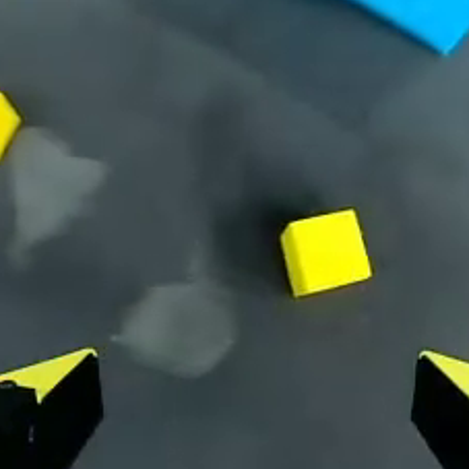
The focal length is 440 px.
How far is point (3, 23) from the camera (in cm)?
23.5
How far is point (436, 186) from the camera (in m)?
0.230
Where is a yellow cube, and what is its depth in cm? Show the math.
Position in the image: (325, 253)
Endpoints: (316, 218), (333, 288)
Size in the image = sqrt((333 - 316)^2 + (288 - 218)^2) = 72 px
Actual size ≈ 3.0 cm
Depth = focal length * actual size / size in the image = 440 * 3.0 / 72 = 18.3 cm
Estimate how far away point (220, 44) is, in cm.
24.3
